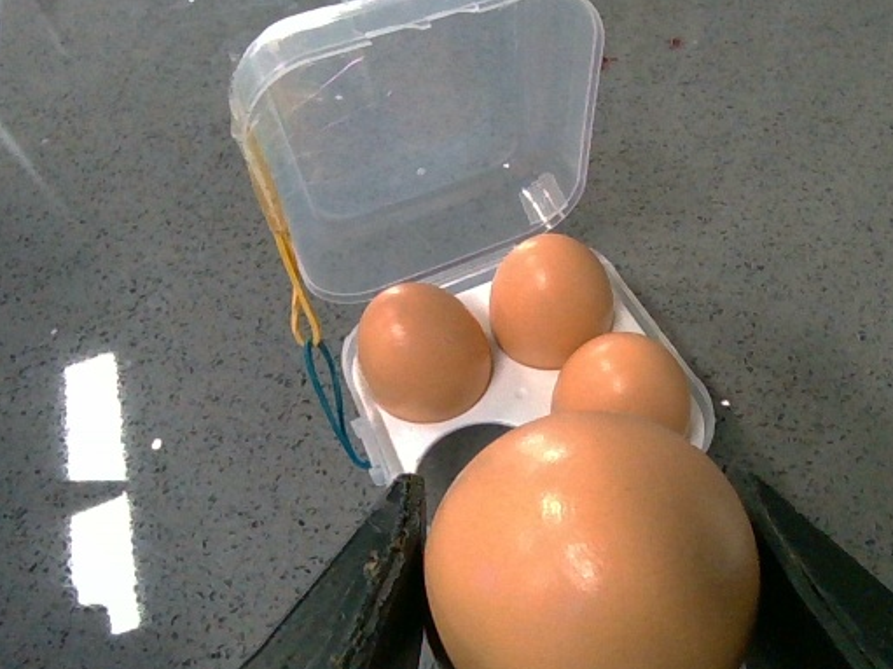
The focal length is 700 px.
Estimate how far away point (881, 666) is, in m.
0.06
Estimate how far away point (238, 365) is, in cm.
28.0
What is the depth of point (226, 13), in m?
0.47
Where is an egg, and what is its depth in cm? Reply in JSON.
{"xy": [593, 554], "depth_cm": 7.3}
